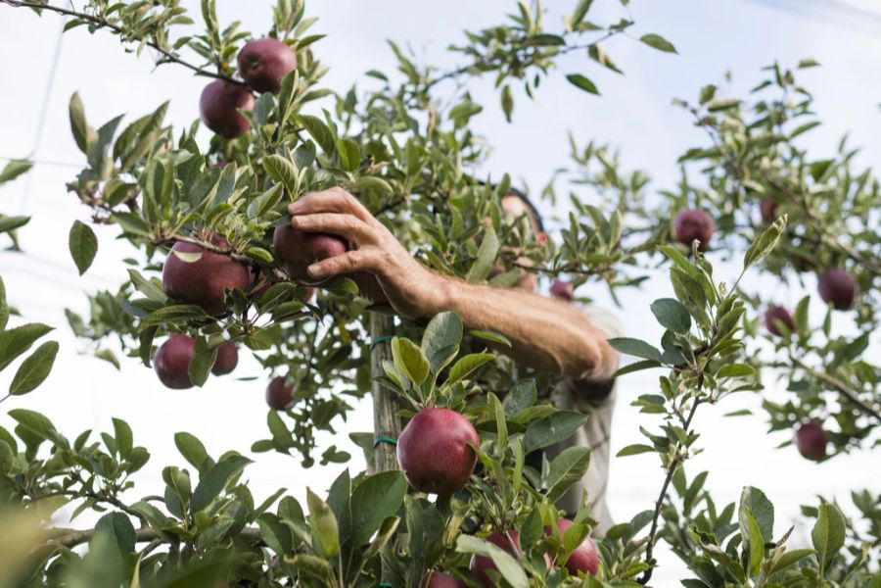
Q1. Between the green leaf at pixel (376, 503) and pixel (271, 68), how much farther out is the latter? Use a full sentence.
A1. Behind the green leaf at pixel (376, 503), at a greater camera distance, sits pixel (271, 68), by 448 mm.

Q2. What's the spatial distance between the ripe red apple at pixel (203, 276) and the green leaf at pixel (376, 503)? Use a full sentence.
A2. Measured in 3D, the distance from the ripe red apple at pixel (203, 276) to the green leaf at pixel (376, 503) is 277 mm.

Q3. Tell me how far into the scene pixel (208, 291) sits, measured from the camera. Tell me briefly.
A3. Looking through the camera, pixel (208, 291) is about 1169 mm away.

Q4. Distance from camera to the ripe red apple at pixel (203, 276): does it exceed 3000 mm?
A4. no

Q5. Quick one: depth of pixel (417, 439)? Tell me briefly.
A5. The camera is separated from pixel (417, 439) by 1133 mm.

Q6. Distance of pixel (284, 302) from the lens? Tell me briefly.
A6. Pixel (284, 302) sits 1227 mm from the camera.

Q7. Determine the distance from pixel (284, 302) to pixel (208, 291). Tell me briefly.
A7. As the crow flies, pixel (284, 302) to pixel (208, 291) is 86 mm.

